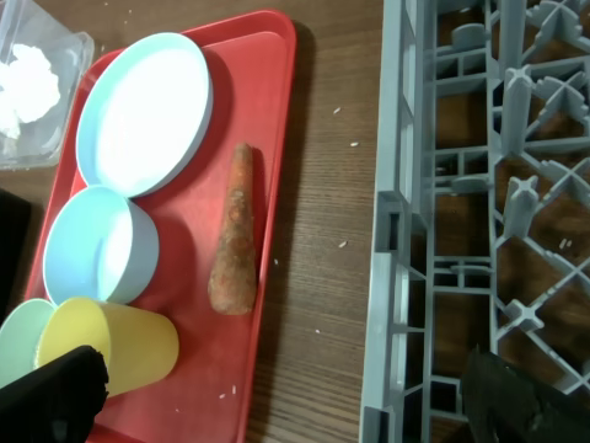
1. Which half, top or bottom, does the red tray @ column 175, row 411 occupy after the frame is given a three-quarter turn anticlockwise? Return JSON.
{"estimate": "top"}
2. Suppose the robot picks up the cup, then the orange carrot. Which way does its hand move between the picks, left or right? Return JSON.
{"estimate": "right"}
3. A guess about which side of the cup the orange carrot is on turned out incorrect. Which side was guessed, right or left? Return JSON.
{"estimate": "left"}
